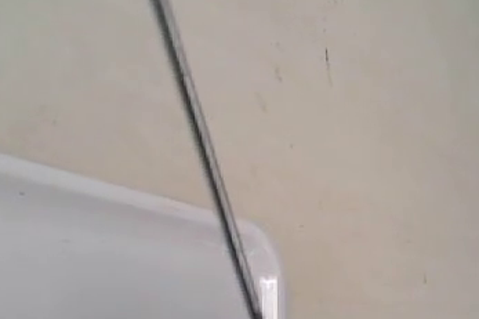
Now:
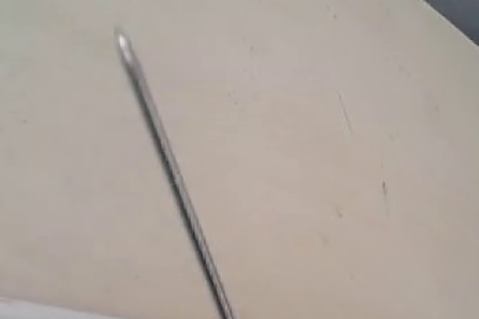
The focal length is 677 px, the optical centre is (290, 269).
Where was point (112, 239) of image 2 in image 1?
[25, 74]
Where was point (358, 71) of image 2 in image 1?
out of view
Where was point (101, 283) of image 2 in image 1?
[14, 123]
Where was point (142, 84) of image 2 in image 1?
out of view
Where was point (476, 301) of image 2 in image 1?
[414, 183]
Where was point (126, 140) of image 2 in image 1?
out of view
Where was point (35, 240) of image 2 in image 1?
out of view
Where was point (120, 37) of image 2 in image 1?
out of view
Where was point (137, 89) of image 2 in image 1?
out of view
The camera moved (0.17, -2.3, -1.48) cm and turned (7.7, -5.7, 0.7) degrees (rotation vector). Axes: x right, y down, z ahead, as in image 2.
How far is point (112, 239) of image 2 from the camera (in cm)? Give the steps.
In image 1: (25, 74)
Lens distortion: small
Without the rotation = (25, 74) rotated by (-7.7, 5.7, -0.7) degrees = (105, 177)
Shift in y = 177 − 239 = -62 px
Pixels from centre = 177 − 269 = -92 px
Depth = (focal length × move down − pixels from centre × move ahead) / shift = (677 × (-2.3) − (-92) × (-1.48)) / (-62) = (-1557.1 − 136.16) / (-62) = -1693.26 / (-62) = 27.3 cm
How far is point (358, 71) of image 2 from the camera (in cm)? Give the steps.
In image 1: out of view, so can't triangulate
Depth ≈ 45.8 cm
